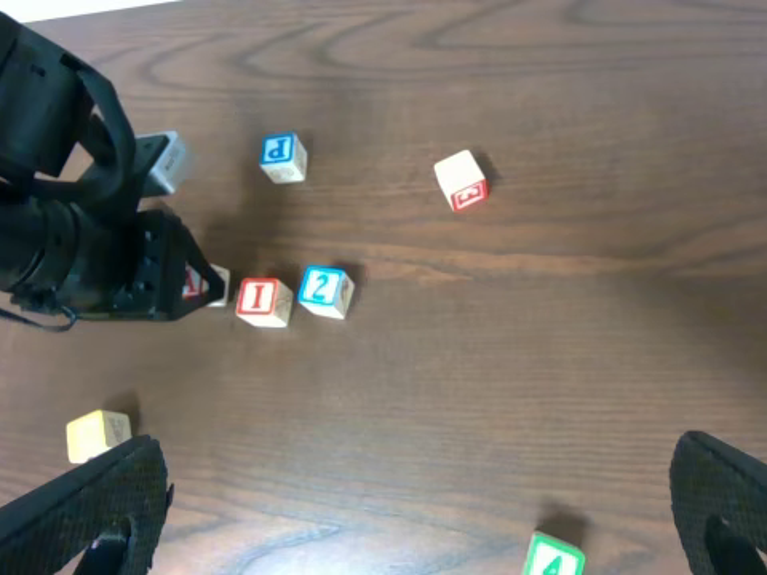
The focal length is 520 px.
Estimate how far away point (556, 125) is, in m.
0.431
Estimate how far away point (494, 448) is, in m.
0.351
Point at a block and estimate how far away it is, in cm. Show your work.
Location: (459, 174)
Endpoints: (450, 157), (473, 203)
Size in the image = √((473 - 450)² + (203 - 157)²) = 51 px
Real size ≈ 4.0 cm
Distance = focal length × real size / size in the image = 520 × 4.0 / 51 = 40.8 cm
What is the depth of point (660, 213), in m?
0.387
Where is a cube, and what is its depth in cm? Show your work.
Location: (285, 157)
Endpoints: (283, 133), (283, 182)
Size in the image = 182 - 133 = 49 px
Real size ≈ 4.2 cm
Distance = focal length × real size / size in the image = 520 × 4.2 / 49 = 44.6 cm
